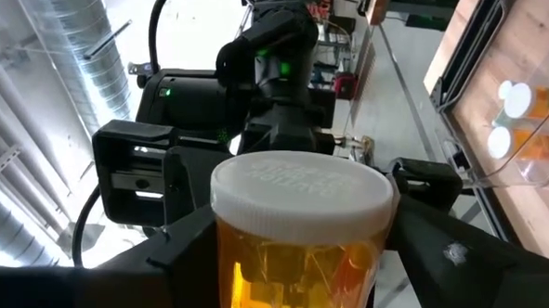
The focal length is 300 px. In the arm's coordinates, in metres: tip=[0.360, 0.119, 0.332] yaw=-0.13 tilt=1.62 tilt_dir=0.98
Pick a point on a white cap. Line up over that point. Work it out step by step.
White cap: at (297, 197)
Going straight down, the gripper lands: right of the image
Offset right in the image ~ 0.003 m
Offset up in the image ~ -0.031 m
Image right, in the arm's axes = (cos(yaw), sin(yaw)) = (cos(-0.13), sin(-0.13)) = (0.992, -0.130)
Image up, in the arm's axes = (-sin(yaw), cos(yaw)) = (0.130, 0.992)
Move = offset right * image right + offset up * image up = 0.003 * (0.992, -0.130) + (-0.031) * (0.130, 0.992) = (-0.001, -0.031) m
Goal = tip + move = (0.360, 0.119) + (-0.001, -0.031) = (0.359, 0.088) m
Distance to move = sqrt((-0.001)**2 + (-0.031)**2) = 0.031 m
Already lined up (within 0.02 m)? 0.031 >= 0.02, so no
